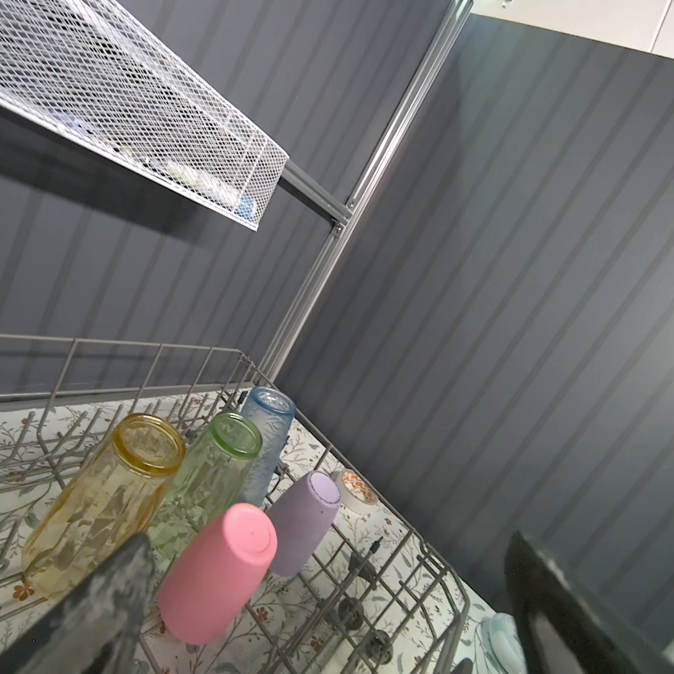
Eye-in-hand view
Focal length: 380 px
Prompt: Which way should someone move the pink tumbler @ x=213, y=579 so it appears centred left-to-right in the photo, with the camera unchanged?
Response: right

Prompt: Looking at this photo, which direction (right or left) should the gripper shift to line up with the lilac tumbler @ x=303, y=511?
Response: left

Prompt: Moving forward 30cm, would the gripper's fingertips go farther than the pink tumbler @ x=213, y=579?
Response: yes

